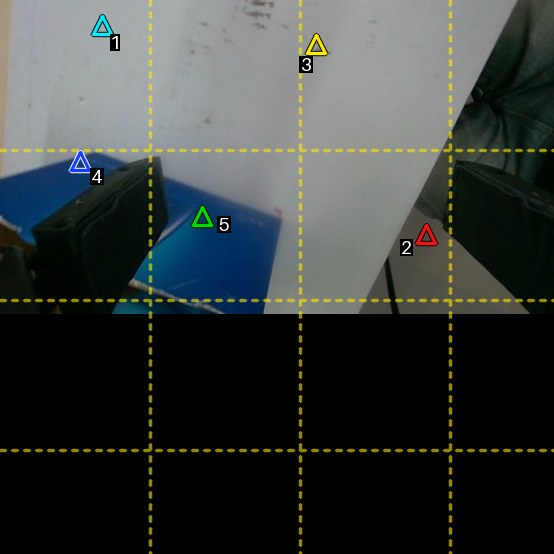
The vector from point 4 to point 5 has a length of 6 in.
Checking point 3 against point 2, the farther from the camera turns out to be point 2.
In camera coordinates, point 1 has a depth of 12 in.
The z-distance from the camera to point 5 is 11 in.
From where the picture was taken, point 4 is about 12 in away.
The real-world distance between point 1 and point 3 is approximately 9 in.
